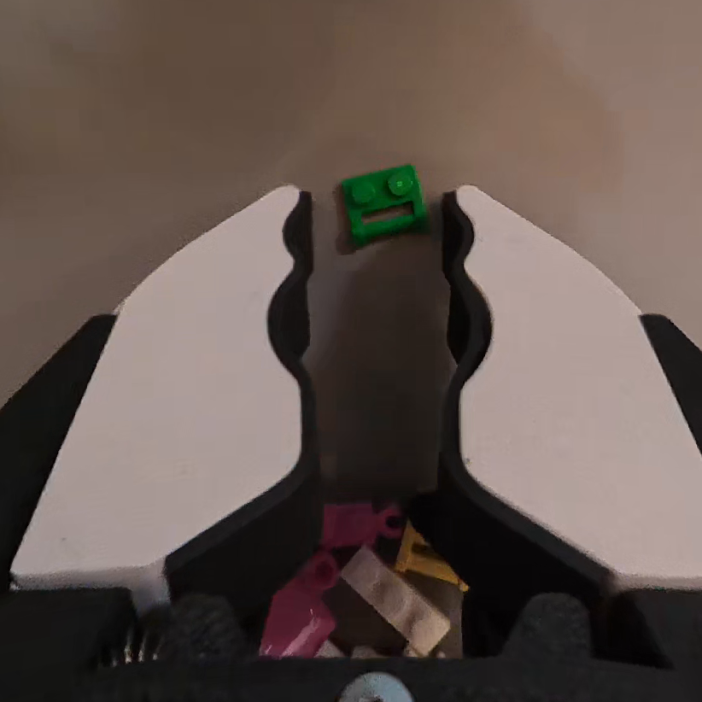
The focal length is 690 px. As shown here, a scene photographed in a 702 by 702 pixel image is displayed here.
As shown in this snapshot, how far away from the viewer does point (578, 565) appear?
0.067m

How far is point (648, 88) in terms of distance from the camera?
0.137m

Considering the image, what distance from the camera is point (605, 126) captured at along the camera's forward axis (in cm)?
13.8

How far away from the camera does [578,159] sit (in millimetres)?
140

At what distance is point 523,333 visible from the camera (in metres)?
0.091

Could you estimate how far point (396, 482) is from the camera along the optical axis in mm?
152

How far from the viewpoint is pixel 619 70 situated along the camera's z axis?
137 millimetres

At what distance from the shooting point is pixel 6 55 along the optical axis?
0.150m

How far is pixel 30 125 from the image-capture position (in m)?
0.152
